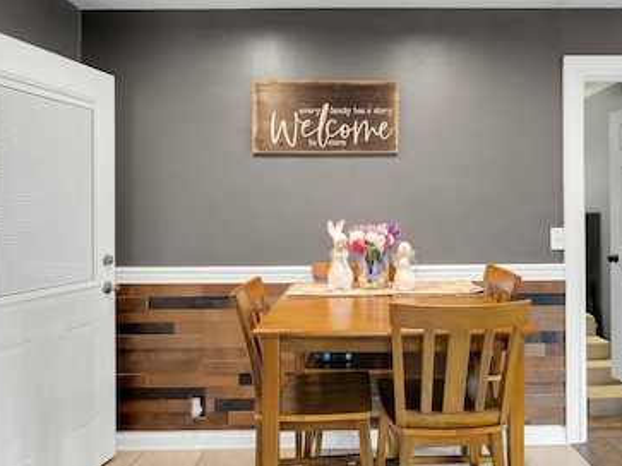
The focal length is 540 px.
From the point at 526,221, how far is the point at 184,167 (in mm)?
1872

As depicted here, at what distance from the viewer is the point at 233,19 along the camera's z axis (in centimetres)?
290

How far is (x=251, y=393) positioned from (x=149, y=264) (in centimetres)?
87

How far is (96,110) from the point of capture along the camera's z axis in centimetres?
268

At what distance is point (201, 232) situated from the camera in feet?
9.68

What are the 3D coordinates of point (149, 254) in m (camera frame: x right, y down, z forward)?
(-0.85, 0.11, 2.97)

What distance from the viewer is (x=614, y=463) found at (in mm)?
2581

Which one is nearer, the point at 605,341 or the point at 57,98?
the point at 57,98

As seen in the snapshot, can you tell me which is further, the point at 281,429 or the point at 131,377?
the point at 131,377

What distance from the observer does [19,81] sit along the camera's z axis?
7.46ft

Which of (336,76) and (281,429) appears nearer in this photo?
(281,429)

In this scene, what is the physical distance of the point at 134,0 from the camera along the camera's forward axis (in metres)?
2.81

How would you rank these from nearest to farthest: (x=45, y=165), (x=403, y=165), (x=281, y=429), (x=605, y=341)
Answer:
(x=281, y=429), (x=45, y=165), (x=403, y=165), (x=605, y=341)

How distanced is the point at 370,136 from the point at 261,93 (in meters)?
0.63

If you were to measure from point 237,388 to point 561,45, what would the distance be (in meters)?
2.54

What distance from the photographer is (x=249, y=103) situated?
2.91m

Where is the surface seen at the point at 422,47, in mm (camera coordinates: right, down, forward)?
(607, -1008, 2831)

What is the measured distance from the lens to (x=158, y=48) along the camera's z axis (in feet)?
9.63

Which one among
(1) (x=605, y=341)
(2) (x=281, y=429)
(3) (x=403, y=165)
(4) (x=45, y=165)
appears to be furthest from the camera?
(1) (x=605, y=341)

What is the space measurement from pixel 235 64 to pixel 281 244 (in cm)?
100

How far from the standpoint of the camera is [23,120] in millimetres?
2304

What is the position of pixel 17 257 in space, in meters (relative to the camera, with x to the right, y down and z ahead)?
(-1.17, 0.10, 2.29)

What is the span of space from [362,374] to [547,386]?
1284 mm
